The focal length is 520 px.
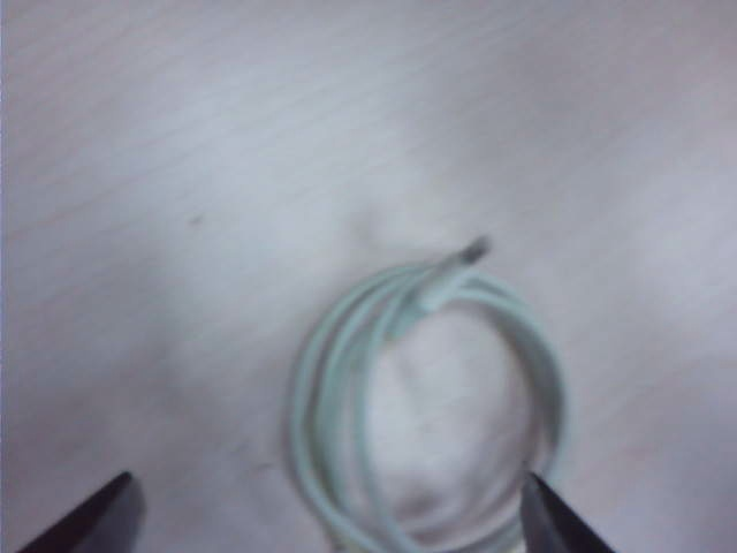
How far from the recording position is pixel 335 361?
0.444 feet

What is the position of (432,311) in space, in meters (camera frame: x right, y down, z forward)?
(0.015, 0.009, 0.146)

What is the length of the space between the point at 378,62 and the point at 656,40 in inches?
4.04

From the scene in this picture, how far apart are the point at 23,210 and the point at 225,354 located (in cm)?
5.3

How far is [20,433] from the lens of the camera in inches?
4.42

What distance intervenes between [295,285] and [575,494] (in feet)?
0.36

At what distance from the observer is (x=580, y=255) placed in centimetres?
16.5

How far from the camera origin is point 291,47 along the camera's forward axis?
0.13 metres

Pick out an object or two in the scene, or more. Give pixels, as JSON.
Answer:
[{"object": "cable", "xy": [325, 393]}]

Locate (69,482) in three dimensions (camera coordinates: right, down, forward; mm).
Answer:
(-68, 45, 115)

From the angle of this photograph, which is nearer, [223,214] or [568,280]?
[223,214]

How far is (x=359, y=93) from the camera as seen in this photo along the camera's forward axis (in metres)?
0.14

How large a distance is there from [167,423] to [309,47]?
9.9 cm

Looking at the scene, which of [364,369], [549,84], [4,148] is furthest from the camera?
[549,84]

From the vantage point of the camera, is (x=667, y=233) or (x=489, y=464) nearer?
(x=489, y=464)

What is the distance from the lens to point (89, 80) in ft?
0.39

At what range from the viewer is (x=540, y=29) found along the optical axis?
0.525ft

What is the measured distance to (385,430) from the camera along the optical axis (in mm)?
141
